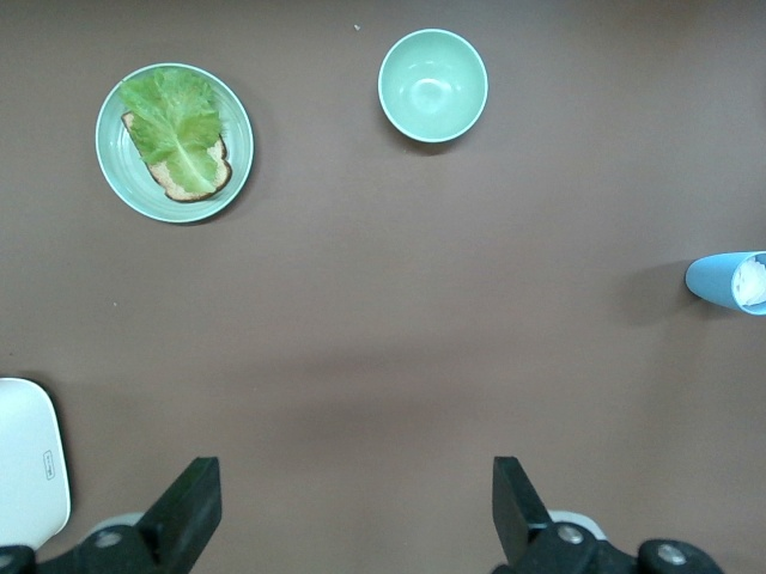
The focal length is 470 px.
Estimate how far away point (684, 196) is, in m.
0.64
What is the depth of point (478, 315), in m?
0.65
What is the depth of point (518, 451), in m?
0.68
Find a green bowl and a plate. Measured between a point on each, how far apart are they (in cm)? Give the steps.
Green bowl: pixel (432, 78), depth ≈ 60.1 cm
Plate: pixel (123, 168), depth ≈ 60.3 cm
Difference across the image ≈ 42.0 cm
Depth difference = 60.3 - 60.1 = 0.2 cm
Distance = √(difference across the image² + depth difference²) = √(42.0² + 0.2²) = 42.0 cm
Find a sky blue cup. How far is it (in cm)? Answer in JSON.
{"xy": [711, 274], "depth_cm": 60.3}
